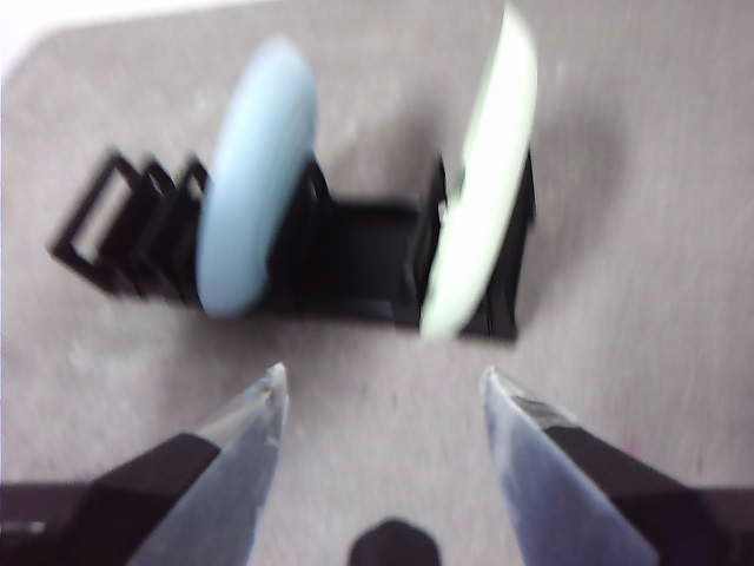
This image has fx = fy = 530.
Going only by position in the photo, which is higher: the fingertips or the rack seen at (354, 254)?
The rack seen at (354, 254)

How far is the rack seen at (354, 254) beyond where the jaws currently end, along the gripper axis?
32.9 cm

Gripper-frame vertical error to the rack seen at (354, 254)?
Down: 7.4 cm

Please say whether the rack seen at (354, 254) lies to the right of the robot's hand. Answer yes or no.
No

